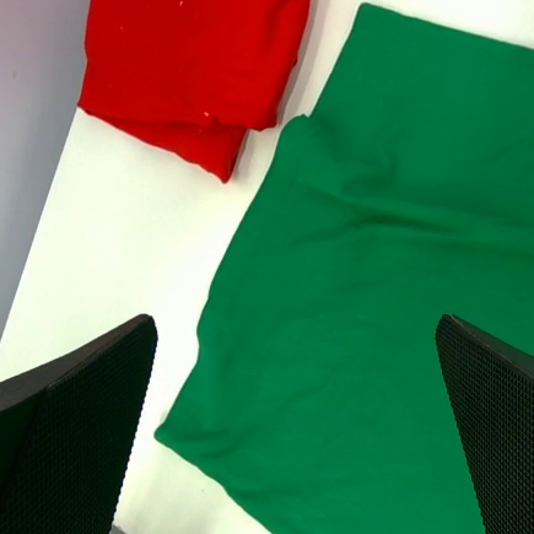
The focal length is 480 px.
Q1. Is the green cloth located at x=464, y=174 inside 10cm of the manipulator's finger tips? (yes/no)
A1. no

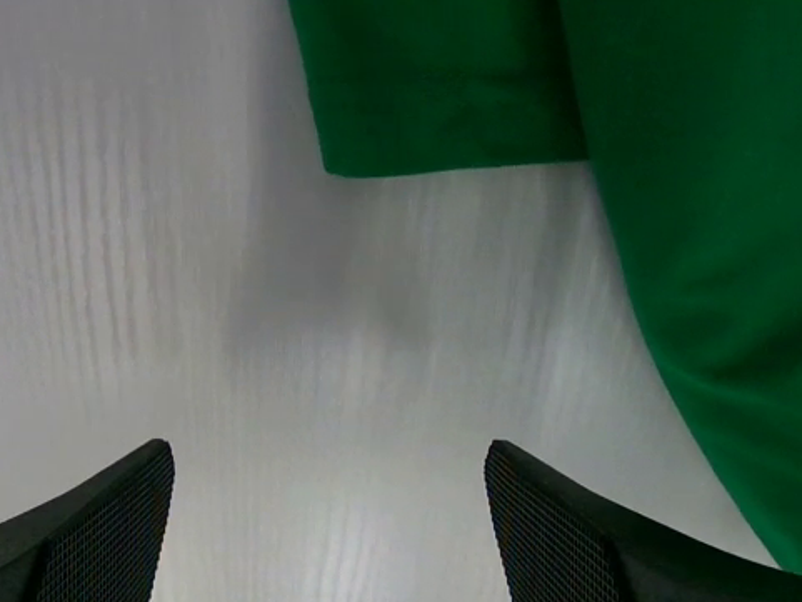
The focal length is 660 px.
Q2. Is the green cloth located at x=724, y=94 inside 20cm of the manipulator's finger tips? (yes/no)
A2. yes

